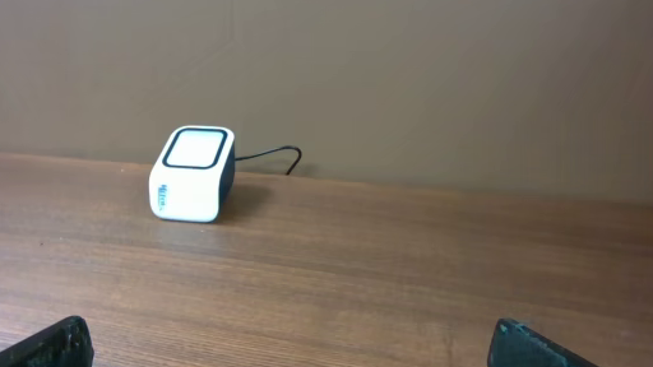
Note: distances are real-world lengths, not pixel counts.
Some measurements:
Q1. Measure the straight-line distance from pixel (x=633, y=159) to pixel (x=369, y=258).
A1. Around 41.4 centimeters

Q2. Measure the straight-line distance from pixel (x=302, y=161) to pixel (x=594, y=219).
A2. Around 40.6 centimeters

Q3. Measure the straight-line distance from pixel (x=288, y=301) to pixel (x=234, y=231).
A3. Around 14.4 centimeters

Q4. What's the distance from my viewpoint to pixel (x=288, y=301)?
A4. Around 38.6 centimeters

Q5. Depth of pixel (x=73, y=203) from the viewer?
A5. Around 54.0 centimeters

